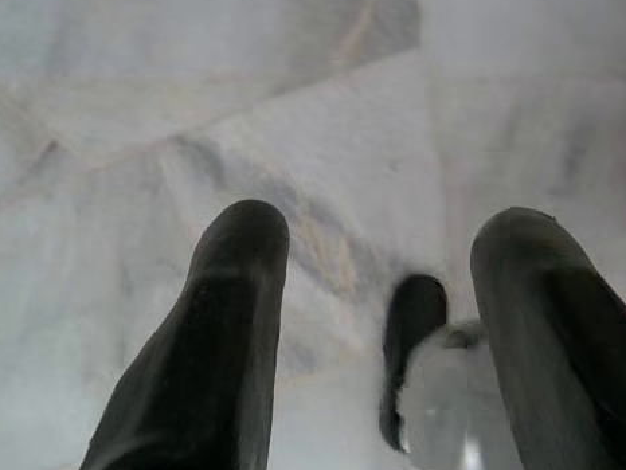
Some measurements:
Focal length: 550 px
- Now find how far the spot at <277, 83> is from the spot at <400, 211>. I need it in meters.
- It's about 0.219 m.
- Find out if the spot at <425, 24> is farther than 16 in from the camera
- yes
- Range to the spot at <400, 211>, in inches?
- The depth is 25.6 in.
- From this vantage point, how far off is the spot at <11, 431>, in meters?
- About 0.665 m from the camera.
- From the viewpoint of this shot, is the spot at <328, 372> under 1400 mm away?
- yes
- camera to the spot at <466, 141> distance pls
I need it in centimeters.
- 65.3 cm, roughly.
